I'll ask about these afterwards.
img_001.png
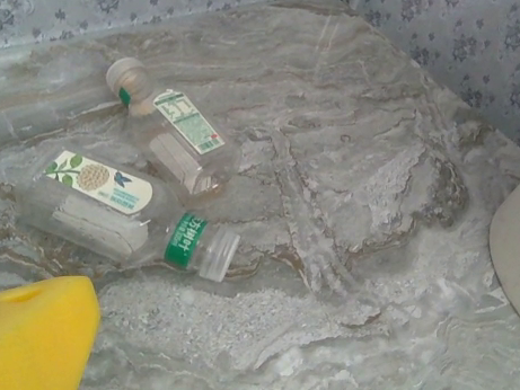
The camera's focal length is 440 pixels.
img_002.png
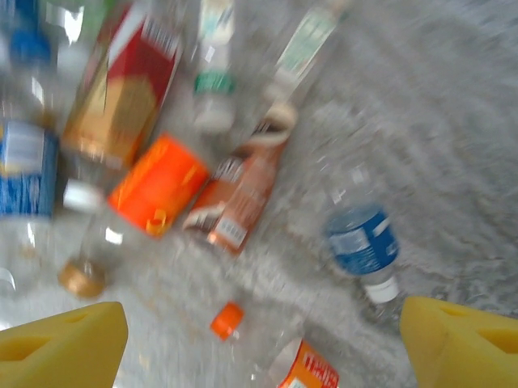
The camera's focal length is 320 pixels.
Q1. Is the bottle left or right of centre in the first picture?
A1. Left

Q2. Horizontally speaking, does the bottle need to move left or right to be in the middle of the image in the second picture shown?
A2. Left

